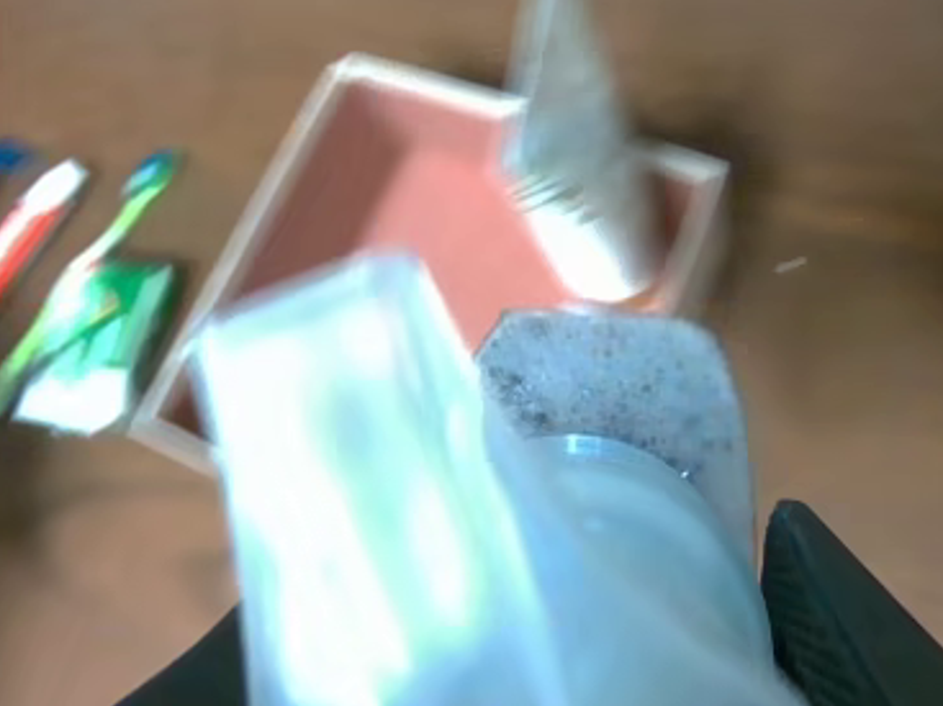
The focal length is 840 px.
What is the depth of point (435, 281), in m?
0.448
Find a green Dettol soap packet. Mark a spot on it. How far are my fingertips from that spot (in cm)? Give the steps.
Where the fingertips would meet: pixel (574, 569), depth ≈ 9.5 cm
Green Dettol soap packet: pixel (83, 391), depth ≈ 43.1 cm
Forward = object depth - fingertip depth = 43.1 - 9.5 = 33.6 cm
Right of the fingertips ≈ -25.6 cm
Down from the fingertips ≈ 3.2 cm
Distance = √(forward² + right² + down²) = √(33.6² + (-25.6)² + 3.2²) = 42.4 cm
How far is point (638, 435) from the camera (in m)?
0.094
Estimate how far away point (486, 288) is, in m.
0.440
